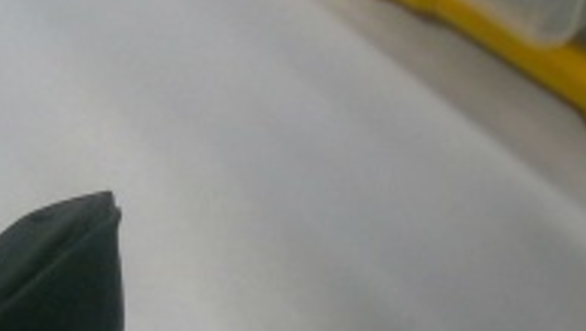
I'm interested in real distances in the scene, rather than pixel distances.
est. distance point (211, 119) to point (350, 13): 0.081 m.
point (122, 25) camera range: 0.317 m.
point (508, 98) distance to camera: 0.264 m.
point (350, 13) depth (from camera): 0.302 m.
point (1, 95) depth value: 0.304 m.
